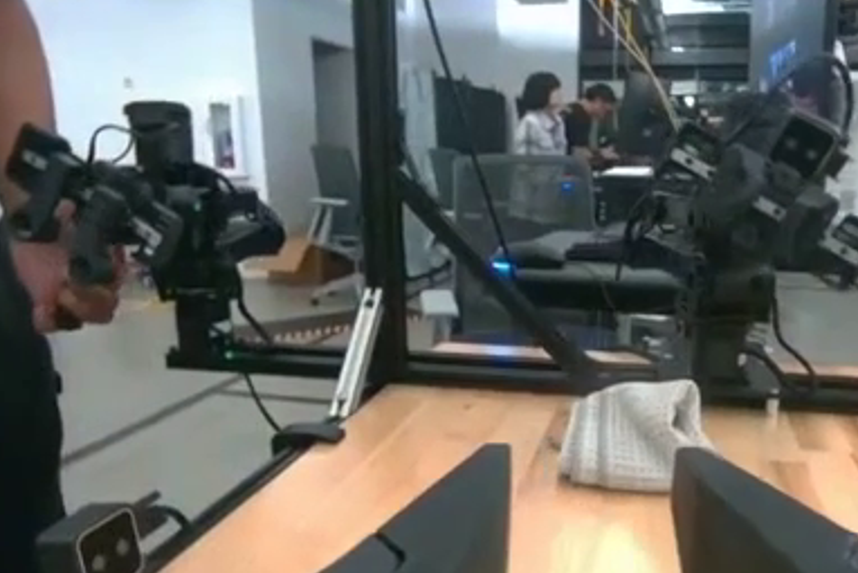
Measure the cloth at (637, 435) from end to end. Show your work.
Real span ≈ 10.9 cm
Opposite edges: (567, 435), (704, 435)
Apparent span = 704 - 567 = 137 px
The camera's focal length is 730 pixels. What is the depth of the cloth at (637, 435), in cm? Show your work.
Distance from the camera = focal length · real span / apparent span = 730 · 10.9 / 137 = 58.1 cm
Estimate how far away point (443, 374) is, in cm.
81.6
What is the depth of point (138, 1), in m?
5.081
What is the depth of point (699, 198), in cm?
58.8
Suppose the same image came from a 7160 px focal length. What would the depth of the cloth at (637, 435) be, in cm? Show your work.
Distance from the camera = focal length · real span / apparent span = 7160 · 10.9 / 137 = 569.7 cm
